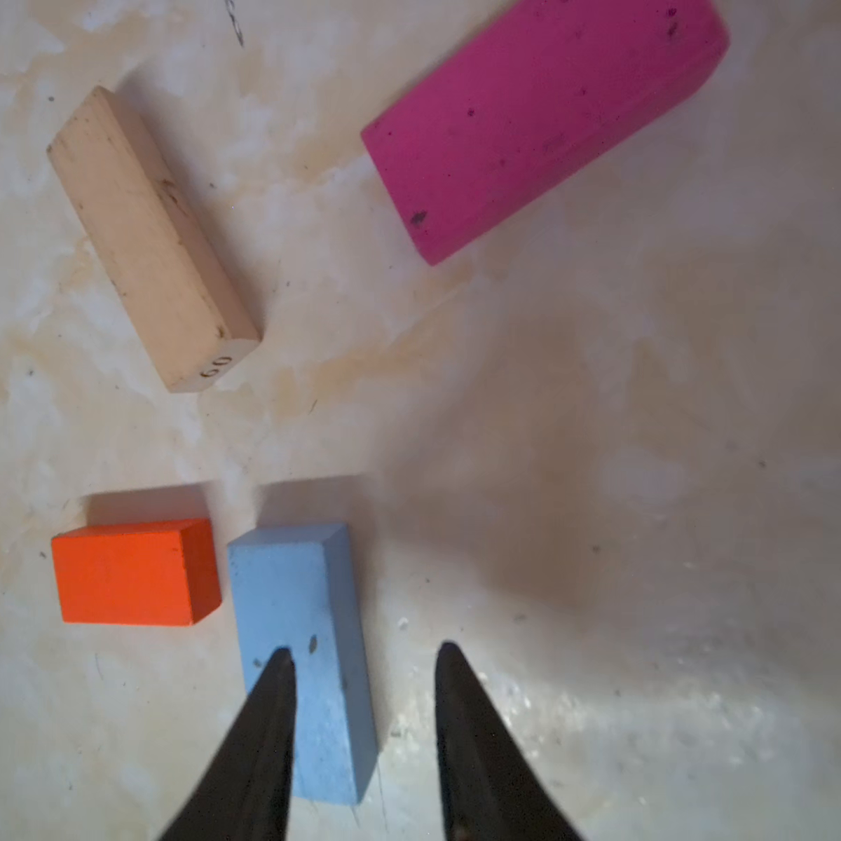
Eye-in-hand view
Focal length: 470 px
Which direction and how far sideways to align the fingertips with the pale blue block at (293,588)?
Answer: 1.6 centimetres left
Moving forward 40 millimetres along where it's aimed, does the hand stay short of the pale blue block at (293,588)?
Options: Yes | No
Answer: No
